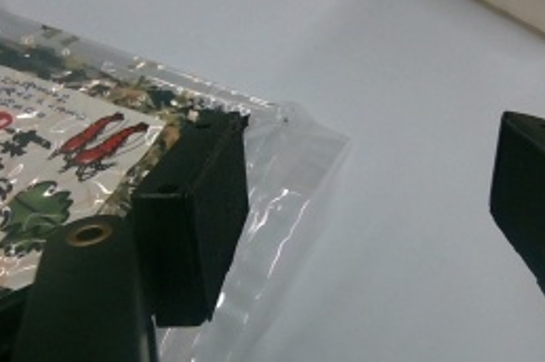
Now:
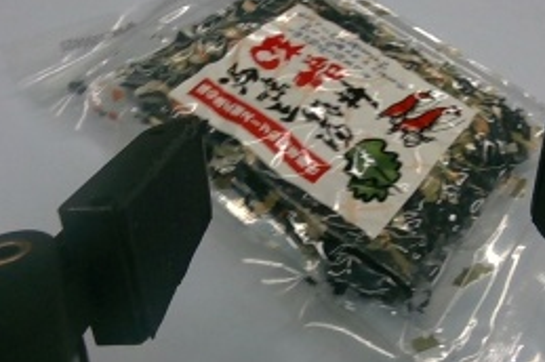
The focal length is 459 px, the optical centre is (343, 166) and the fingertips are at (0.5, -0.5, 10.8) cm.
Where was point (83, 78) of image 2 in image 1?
out of view
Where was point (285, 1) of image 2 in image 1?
out of view
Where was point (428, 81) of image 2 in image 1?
[116, 103]
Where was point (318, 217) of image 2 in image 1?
out of view
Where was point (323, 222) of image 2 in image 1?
out of view
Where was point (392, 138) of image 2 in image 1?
[64, 177]
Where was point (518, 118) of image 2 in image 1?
[214, 116]
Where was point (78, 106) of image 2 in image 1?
out of view
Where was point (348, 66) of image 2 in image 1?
[17, 110]
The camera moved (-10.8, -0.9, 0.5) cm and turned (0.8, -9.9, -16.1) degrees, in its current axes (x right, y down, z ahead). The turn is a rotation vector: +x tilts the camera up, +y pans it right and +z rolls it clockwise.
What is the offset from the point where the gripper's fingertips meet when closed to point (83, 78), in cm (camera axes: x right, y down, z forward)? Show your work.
Same point in image 1: out of view, so can't triangulate
Depth by eye ≈ 21.5 cm
Right of the camera = (x - centre x) * depth / focal length = (83 - 343) * 21.5 / 459 = -12.2 cm
Down from the camera = (y - centre y) * depth / focal length = (78 - 166) * 21.5 / 459 = -4.1 cm
Offset = (right, down, depth) - fingertips = (-12.2, -4.1, 21.5) - (0.5, -0.5, 10.8) = (-12.7, -3.6, 10.7) cm
Between the fingers? no
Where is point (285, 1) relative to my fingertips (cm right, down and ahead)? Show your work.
Same point in image 1: out of view, so can't triangulate
Depth by eye ≈ 26.7 cm
Right of the camera = (x - centre x) * depth / focal length = (285 - 343) * 26.7 / 459 = -3.4 cm
Down from the camera = (y - centre y) * depth / focal length = (1 - 166) * 26.7 / 459 = -9.6 cm
Offset = (right, down, depth) - fingertips = (-3.4, -9.6, 26.7) - (0.5, -0.5, 10.8) = (-3.9, -9.1, 15.9) cm
Between the fingers? no
